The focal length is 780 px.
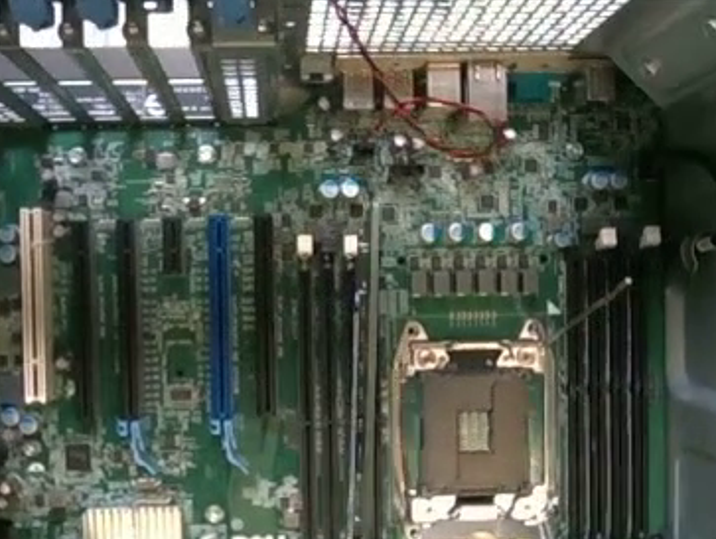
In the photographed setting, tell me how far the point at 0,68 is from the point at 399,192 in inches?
7.01

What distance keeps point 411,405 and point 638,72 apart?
0.170m

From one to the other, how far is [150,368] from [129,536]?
76 mm

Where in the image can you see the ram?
[371,405]

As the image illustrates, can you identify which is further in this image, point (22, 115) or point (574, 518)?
point (574, 518)

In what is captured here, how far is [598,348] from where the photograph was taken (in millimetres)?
370

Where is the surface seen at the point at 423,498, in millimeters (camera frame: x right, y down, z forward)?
(30, 106, 357)

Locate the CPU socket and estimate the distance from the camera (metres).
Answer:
[480,427], 0.363 metres

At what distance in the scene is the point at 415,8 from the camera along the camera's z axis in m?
0.282

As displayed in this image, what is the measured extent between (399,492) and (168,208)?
169 mm

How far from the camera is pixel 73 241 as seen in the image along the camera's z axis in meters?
0.338

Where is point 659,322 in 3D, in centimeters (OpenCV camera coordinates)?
(14.2, 2.6, 37.5)

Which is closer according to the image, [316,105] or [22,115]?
[22,115]

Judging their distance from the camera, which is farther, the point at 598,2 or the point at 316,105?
the point at 316,105

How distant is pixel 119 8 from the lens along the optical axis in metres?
0.244

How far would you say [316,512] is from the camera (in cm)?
35.1

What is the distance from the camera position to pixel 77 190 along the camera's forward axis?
34.9 cm

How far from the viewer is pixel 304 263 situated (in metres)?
0.350

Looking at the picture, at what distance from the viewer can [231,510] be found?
1.149 feet
